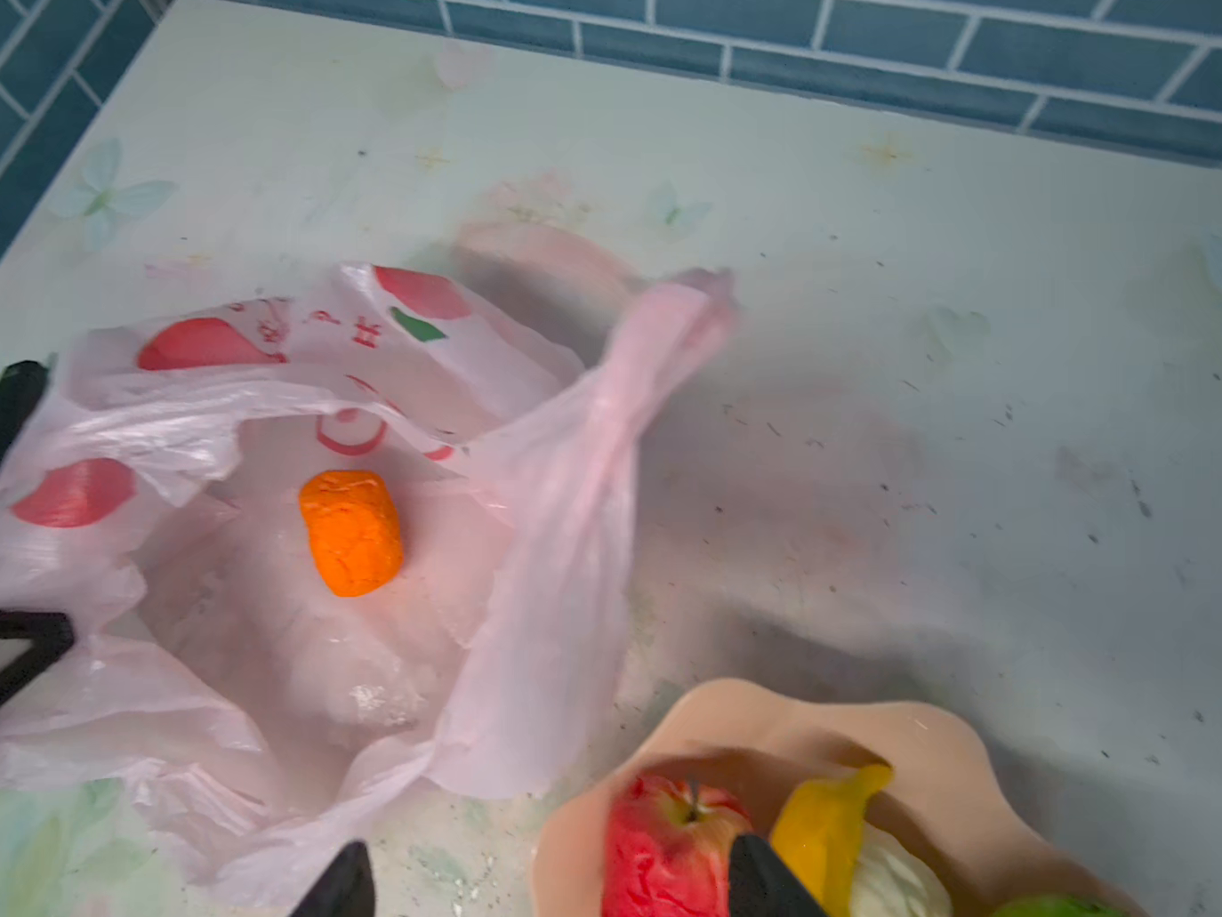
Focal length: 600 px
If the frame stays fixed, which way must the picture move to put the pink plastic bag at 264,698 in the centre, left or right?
right
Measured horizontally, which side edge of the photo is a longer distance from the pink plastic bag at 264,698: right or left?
right
